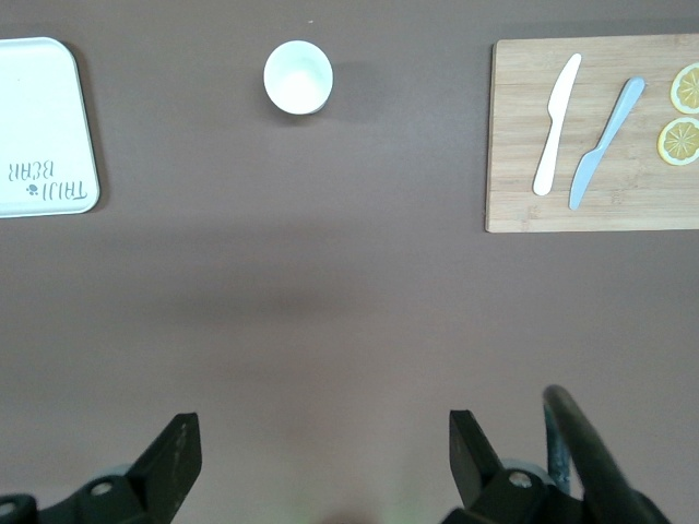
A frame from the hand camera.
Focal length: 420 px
Q: What does the cup located at <297, 68> measure across, in metres? Format: JSON
A: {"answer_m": 0.077}
Q: Taking depth into account, what's the distance between the bamboo cutting board located at <637, 191> and the cup located at <297, 68>, in metres? Format: JSON
A: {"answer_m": 0.456}
